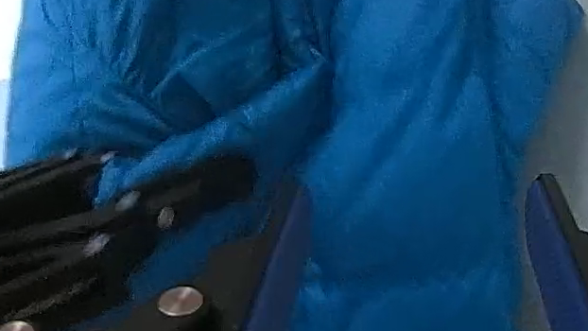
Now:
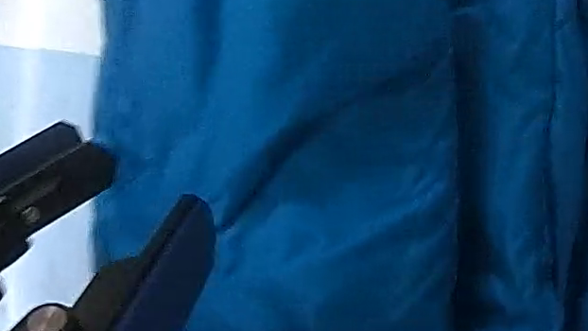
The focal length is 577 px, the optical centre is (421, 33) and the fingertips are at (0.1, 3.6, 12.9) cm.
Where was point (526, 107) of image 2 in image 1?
out of view
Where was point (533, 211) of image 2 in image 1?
[299, 8]
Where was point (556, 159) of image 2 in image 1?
out of view
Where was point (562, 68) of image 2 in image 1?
out of view
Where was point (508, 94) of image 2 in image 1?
out of view
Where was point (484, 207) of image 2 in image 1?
[279, 14]
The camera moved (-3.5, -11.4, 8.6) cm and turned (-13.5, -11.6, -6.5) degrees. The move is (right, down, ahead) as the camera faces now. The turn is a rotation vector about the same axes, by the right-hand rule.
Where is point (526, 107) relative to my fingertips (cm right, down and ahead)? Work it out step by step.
Same point in image 1: out of view, so can't triangulate
Depth ~ 15.7 cm
Right of the camera = (x - centre x) * depth / focal length = (526 - 421) * 15.7 / 577 = 2.9 cm
Down from the camera = (y - centre y) * depth / focal length = (107 - 33) * 15.7 / 577 = 2.0 cm
Offset = (right, down, depth) - fingertips = (2.9, 2.0, 15.7) - (0.1, 3.6, 12.9) = (2.8, -1.6, 2.8) cm
If I closed now, would that point be between the fingertips? no
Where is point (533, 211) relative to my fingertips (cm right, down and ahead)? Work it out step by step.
Same point in image 1: (299, 8)
Lens distortion: small
Corrected for the turn = (299, 8) rotated by (13.5, 11.6, 6.5) degrees = (427, -138)
Disparity in y = -138 - 211 = -349 px
Pixels from centre = -138 - 33 = -171 px
Depth = (focal length * move down - pixels from centre * move ahead) / disparity = (577 * (-11.4) - (-171) * 8.6) / (-349) = (-6577.8 - (-1470.6)) / (-349) = -5107.2 / (-349) = 14.6 cm
Right of the camera ~ 3.0 cm
Down from the camera ~ 4.7 cm
Offset = (right, down, depth) - fingertips = (3.0, 4.7, 14.6) - (0.1, 3.6, 12.9) = (2.9, 1.1, 1.7) cm
If I closed now, would that point be between the fingertips? maybe
